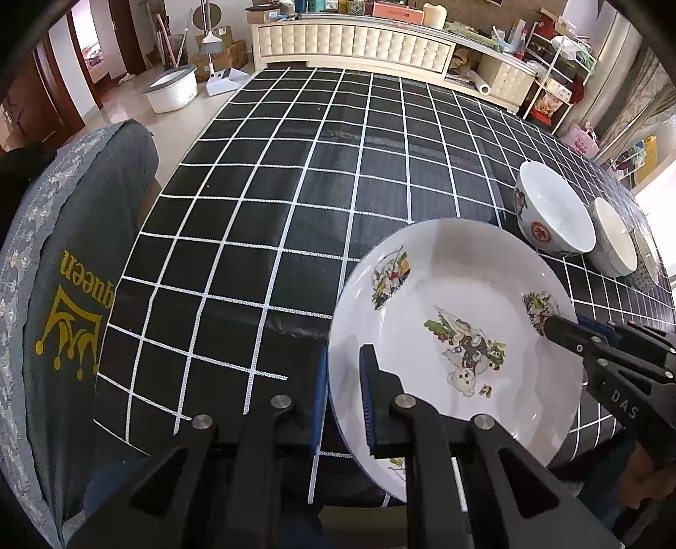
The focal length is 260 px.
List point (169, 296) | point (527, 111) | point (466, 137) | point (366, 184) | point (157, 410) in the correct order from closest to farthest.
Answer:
point (157, 410) < point (169, 296) < point (366, 184) < point (466, 137) < point (527, 111)

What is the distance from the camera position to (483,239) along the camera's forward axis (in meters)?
0.160

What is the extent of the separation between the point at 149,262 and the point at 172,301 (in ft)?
0.169

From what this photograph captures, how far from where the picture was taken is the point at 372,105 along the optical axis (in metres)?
0.297

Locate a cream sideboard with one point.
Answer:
(351, 42)

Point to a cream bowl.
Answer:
[613, 237]

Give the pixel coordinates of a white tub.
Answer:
(171,91)

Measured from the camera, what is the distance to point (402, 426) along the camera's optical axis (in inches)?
2.74

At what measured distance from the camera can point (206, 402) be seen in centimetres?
14.8

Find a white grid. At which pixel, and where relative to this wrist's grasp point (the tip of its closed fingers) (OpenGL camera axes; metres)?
(296,190), offset (-0.042, 0.119, -0.092)

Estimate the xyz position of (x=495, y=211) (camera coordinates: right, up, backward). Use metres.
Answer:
(0.164, 0.077, -0.235)

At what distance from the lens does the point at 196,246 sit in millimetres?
194

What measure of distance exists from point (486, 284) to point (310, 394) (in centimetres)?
14.8

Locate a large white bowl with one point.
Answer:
(554, 211)

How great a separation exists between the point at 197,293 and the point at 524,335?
25.1 centimetres

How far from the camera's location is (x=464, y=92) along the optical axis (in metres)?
1.173

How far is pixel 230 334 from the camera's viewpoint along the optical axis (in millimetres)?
169

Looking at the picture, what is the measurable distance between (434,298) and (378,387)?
0.093 metres

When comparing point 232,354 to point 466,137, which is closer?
point 232,354

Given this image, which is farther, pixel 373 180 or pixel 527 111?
pixel 527 111

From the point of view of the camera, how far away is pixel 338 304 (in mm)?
125

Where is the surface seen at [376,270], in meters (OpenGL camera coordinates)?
(0.019, 0.007, -0.142)
